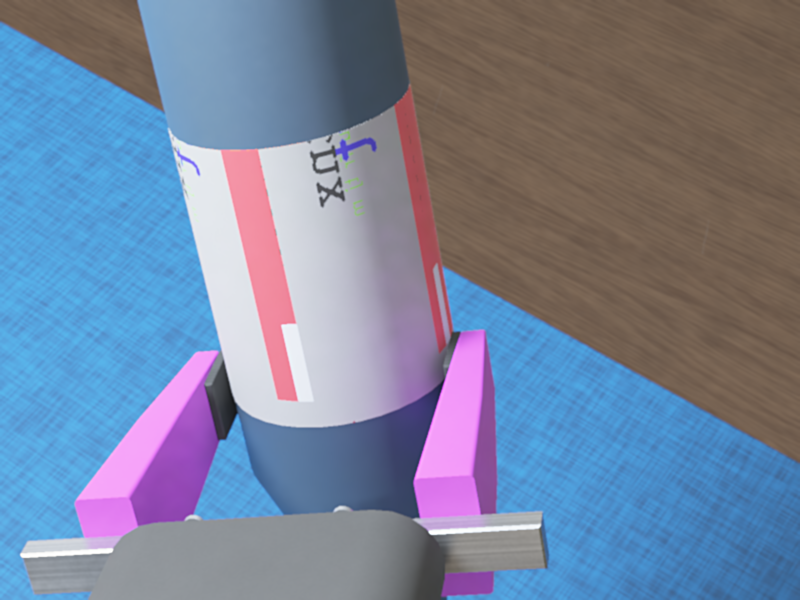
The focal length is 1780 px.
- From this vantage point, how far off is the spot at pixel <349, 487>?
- Maybe 44.9 centimeters.
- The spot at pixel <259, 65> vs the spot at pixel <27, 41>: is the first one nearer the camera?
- Yes.
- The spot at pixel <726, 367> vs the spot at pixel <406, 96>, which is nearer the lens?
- Looks like the spot at pixel <406, 96>.
